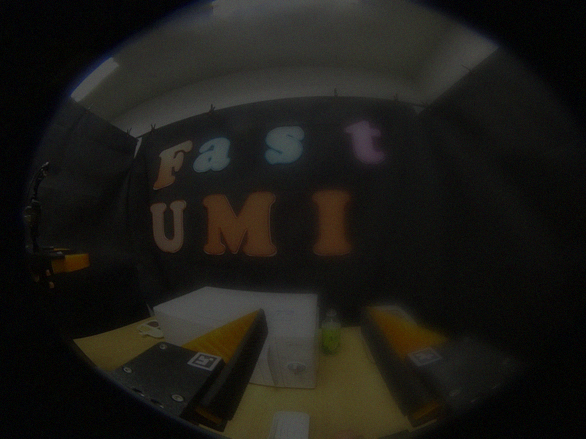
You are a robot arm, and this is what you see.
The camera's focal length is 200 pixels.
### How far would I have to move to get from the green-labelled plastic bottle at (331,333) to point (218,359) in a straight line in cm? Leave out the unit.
55.9

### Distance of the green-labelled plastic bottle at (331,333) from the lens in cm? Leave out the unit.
49.8

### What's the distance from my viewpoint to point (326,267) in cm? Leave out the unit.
79.2

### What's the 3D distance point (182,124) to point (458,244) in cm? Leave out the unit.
167.5

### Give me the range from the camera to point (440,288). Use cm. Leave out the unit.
68.6

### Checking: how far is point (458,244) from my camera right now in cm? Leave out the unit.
64.4

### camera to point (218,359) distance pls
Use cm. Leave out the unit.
6.7

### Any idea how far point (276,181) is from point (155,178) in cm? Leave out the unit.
73.2

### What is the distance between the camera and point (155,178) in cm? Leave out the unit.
90.5

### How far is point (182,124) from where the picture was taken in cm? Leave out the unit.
94.0

